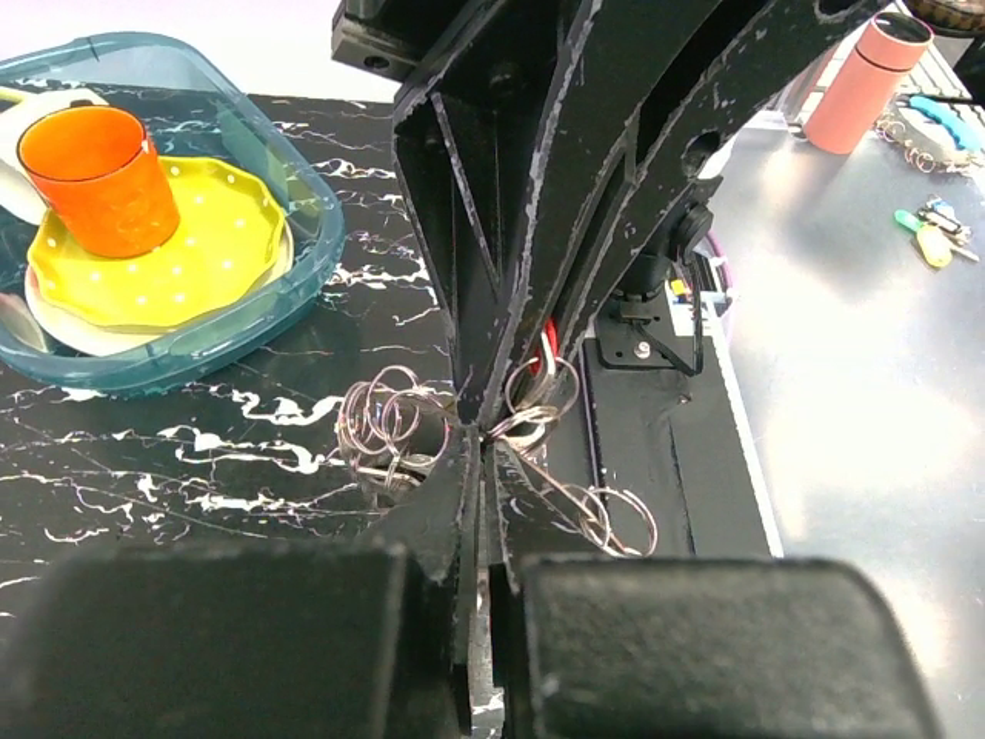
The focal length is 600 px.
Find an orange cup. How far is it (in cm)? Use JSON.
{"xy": [86, 157], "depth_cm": 46.5}
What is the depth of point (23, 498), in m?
0.405
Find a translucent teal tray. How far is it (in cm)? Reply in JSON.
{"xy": [151, 76], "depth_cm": 58.6}
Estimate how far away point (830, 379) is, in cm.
53.1
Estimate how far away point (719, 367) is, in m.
0.523
